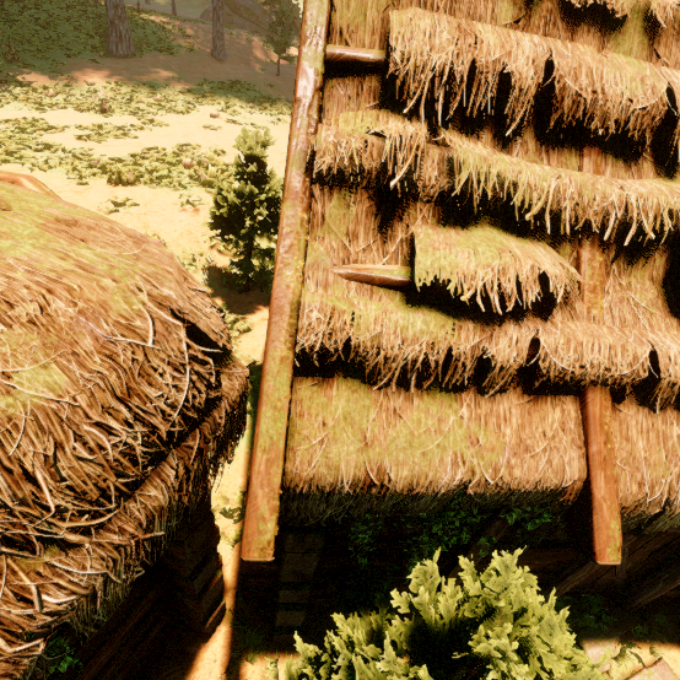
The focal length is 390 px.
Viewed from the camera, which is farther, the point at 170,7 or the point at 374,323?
the point at 170,7

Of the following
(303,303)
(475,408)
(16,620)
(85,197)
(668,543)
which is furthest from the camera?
(85,197)

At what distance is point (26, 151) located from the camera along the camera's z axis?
12.0m

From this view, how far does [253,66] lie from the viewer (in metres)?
25.3

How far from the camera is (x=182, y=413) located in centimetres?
210

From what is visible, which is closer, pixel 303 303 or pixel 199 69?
pixel 303 303

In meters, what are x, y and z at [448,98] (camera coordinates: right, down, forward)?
(0.76, -1.68, 2.69)

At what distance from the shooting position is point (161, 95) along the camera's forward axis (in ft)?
62.9

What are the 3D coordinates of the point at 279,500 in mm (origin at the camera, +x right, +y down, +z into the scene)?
(-321, 864, 2141)

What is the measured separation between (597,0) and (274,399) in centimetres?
354

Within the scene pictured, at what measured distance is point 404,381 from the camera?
2.46 metres

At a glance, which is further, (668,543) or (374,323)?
(668,543)

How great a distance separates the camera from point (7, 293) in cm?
145

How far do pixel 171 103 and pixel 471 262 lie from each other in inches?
844

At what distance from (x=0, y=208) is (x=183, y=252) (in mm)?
8426

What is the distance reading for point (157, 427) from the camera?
1959 mm

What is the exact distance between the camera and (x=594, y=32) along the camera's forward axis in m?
2.79

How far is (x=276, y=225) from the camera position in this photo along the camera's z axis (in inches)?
353

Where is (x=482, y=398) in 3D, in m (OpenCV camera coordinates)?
(0.93, 0.38, 2.50)

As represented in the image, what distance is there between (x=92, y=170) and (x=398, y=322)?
12449mm

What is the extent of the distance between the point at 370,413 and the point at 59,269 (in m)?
1.68

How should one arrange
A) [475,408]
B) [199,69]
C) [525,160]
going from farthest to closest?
[199,69] > [525,160] > [475,408]

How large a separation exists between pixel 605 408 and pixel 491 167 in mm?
1725
